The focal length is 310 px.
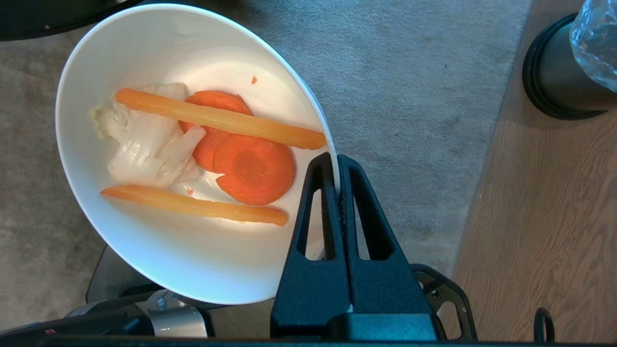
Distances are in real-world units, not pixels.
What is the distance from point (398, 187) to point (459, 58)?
34.4 cm

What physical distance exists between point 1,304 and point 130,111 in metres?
1.211

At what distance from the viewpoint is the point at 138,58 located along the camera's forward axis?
122mm

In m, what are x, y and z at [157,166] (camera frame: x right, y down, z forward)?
(-0.070, -0.004, 0.141)

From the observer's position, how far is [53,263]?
0.870 metres

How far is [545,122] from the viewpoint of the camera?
749 mm

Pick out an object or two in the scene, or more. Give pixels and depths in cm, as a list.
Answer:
- dish (159,250): 14.7 cm

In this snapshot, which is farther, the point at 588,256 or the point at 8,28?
the point at 588,256

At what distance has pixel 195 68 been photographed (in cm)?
13.9

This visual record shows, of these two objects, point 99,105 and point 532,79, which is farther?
point 532,79

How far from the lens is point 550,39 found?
68.9cm

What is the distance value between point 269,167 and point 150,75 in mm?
65

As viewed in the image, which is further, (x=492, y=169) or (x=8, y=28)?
(x=492, y=169)

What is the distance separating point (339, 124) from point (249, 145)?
2.098 ft

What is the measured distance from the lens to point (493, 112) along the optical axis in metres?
0.755

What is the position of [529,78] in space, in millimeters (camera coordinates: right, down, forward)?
(506, -224, 713)

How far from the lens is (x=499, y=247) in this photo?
2.644ft

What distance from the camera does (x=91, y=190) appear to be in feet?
0.444
